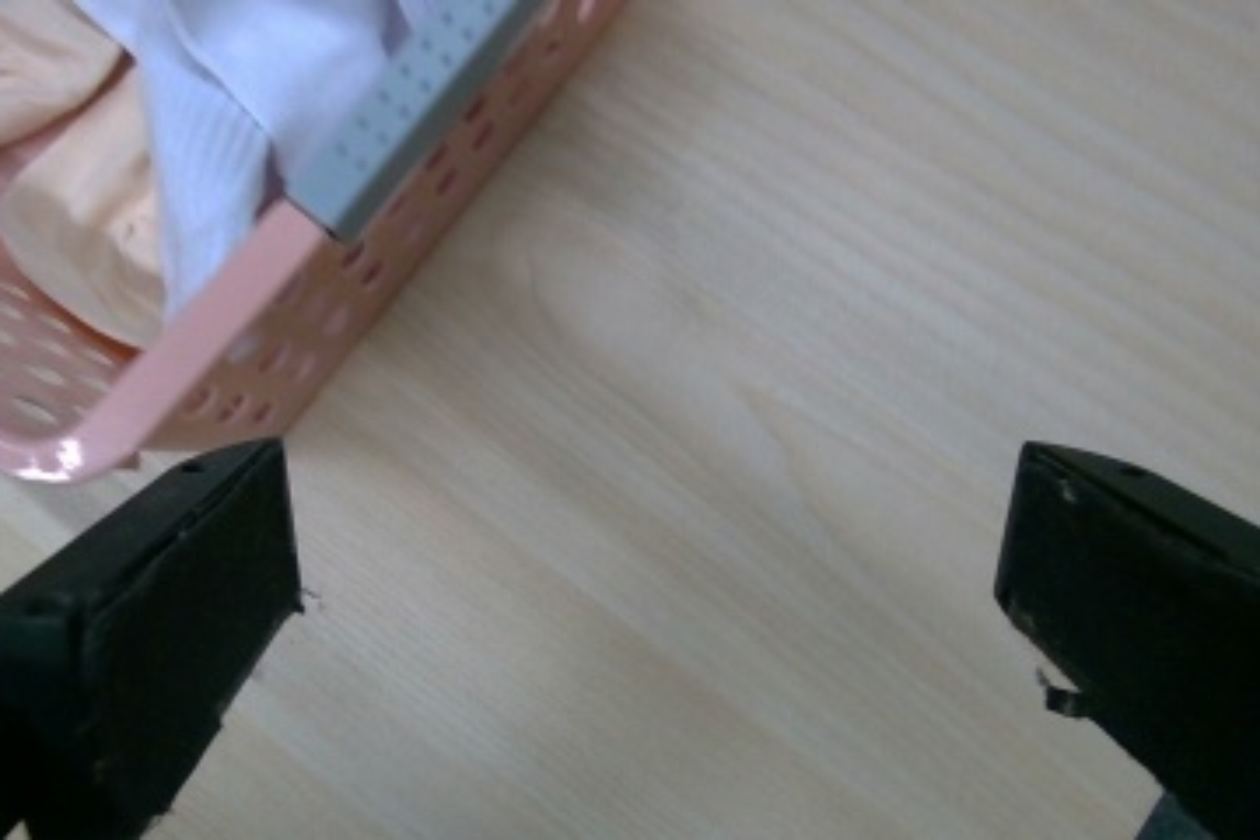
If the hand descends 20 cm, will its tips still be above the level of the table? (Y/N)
N
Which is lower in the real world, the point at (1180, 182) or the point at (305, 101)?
the point at (1180, 182)
